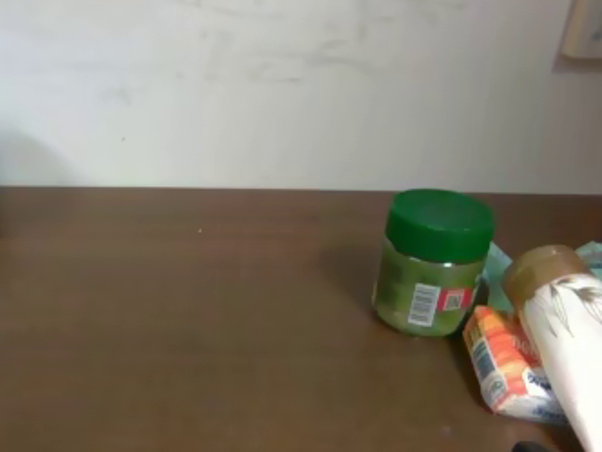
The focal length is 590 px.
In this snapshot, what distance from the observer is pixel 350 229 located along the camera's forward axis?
565 millimetres

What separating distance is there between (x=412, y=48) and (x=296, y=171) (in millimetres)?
160

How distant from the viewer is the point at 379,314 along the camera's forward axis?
43.1 centimetres

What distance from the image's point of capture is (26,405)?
0.318 metres

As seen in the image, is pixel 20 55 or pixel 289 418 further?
pixel 20 55

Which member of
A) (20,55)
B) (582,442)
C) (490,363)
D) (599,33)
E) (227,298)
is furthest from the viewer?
(599,33)

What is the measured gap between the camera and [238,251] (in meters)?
0.506

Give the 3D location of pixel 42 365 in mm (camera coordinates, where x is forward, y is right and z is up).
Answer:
(350, -164, -89)

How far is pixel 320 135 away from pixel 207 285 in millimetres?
232

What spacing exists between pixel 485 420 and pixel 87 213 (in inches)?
15.32

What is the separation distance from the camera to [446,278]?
393mm

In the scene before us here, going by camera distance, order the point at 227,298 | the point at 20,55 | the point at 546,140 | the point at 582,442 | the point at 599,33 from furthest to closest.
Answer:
the point at 546,140
the point at 599,33
the point at 20,55
the point at 227,298
the point at 582,442

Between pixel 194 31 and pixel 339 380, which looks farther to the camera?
pixel 194 31

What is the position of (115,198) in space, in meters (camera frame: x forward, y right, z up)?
(0.583, -0.190, 0.028)

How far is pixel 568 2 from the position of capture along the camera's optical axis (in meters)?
0.589

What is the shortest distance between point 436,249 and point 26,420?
267 mm

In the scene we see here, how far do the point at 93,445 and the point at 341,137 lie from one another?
0.411 m

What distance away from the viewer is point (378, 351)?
1.321ft

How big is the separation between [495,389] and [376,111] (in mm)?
331

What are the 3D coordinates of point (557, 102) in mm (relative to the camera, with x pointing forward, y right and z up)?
(633, 246, 120)

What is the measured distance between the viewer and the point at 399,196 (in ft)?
1.356

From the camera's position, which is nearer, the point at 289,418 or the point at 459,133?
the point at 289,418

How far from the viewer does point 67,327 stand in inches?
15.25
